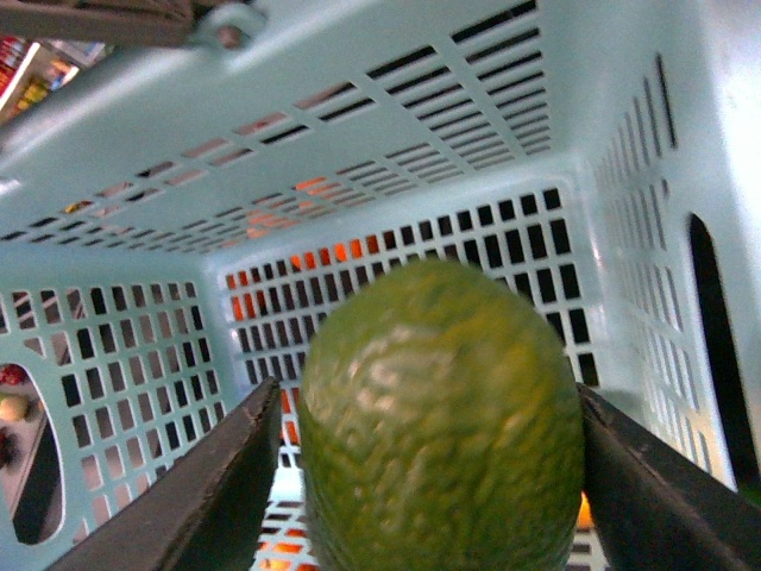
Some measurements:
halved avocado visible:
No
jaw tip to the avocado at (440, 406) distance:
29 mm
